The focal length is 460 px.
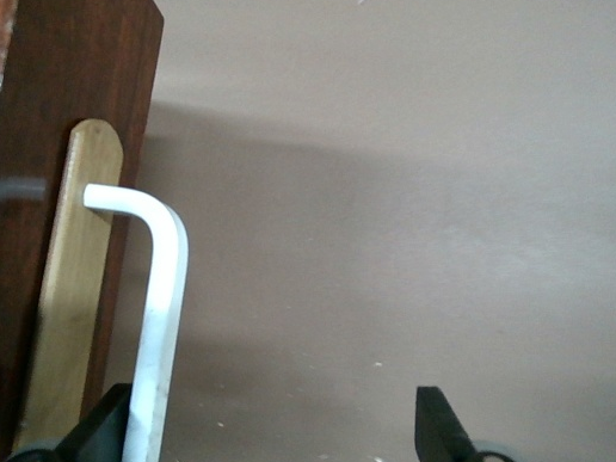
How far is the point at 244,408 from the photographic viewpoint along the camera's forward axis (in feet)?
0.93

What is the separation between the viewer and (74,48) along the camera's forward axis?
0.15 m

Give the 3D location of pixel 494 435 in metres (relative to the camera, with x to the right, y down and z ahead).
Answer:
(0.112, 0.122, 0.274)

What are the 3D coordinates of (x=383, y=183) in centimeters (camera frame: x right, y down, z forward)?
(4.9, -3.0, 29.7)

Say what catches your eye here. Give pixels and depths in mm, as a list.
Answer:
- handle bar (155,339): 140 mm
- light wooden strip (72,290): 151 mm

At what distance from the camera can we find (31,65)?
13.0 cm

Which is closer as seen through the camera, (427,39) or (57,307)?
(57,307)

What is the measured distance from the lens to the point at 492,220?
291mm

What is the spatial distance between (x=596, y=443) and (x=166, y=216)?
11.04 inches

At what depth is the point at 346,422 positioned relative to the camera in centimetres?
27.9

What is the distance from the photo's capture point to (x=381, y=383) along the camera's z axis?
0.922 feet

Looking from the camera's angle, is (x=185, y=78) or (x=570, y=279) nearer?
(x=570, y=279)

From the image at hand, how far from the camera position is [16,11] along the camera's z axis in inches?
4.84

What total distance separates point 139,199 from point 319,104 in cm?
18.3

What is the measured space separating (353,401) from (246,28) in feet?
0.84

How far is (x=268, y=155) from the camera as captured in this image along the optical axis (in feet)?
1.00

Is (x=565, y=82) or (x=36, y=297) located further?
(x=565, y=82)

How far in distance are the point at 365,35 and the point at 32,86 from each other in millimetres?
233
